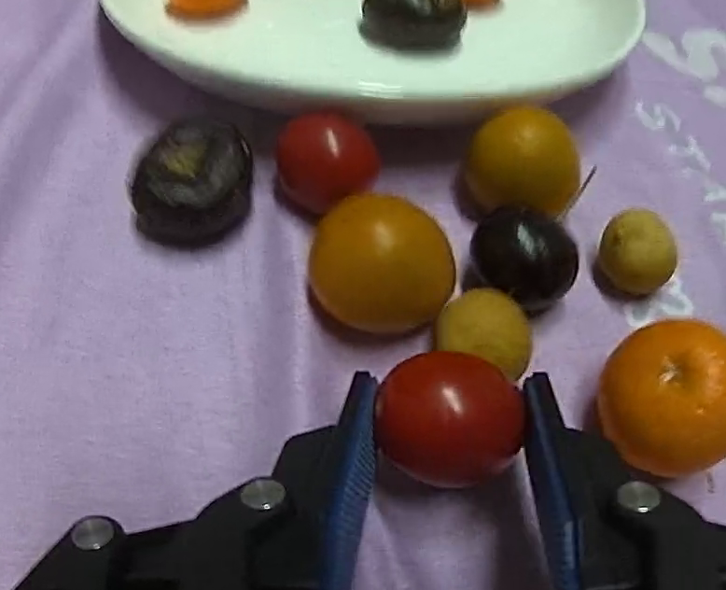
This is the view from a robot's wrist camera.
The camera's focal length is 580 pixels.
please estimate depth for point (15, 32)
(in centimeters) The z-distance from the camera to point (15, 32) is 22.6 centimeters.
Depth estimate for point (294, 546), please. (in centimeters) The camera is separated from point (294, 546) by 7.6 centimeters.
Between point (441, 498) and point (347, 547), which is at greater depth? Out of point (441, 498) and point (347, 547), the one further from the camera is point (441, 498).
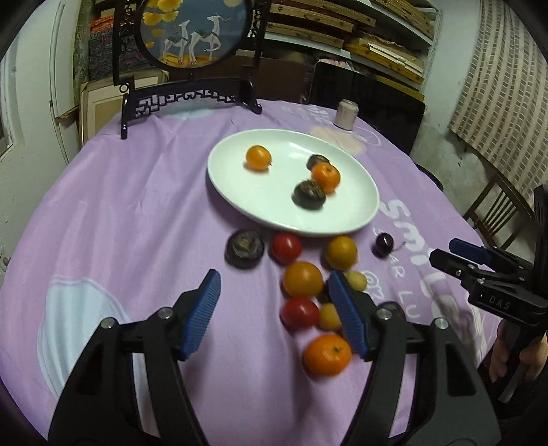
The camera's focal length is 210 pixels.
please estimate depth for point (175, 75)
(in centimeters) The z-distance from the camera to point (175, 75) is 89.9 centimeters.
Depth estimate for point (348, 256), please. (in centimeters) The camera is separated from point (348, 256) by 20.4 centimeters.
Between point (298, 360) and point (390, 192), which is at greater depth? Out of point (298, 360) and point (390, 192), the one further from the camera is point (390, 192).
